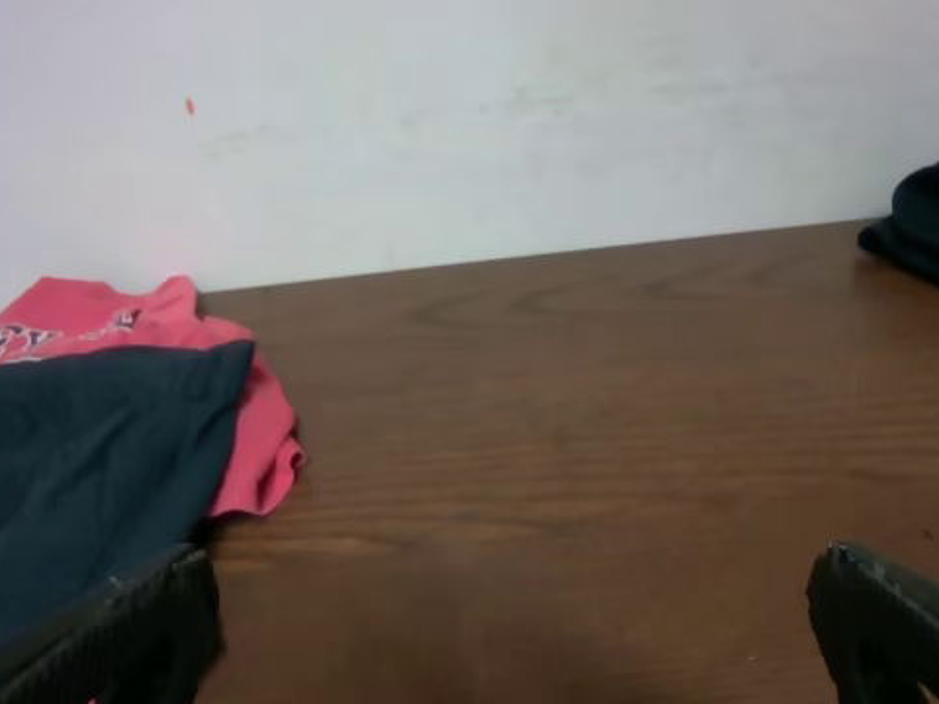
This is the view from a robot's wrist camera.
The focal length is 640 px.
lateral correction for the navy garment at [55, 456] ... left
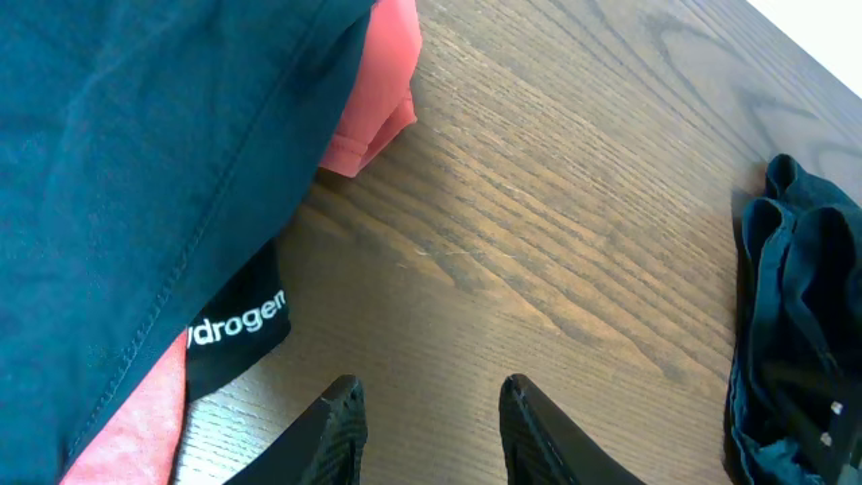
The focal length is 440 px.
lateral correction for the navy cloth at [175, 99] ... left
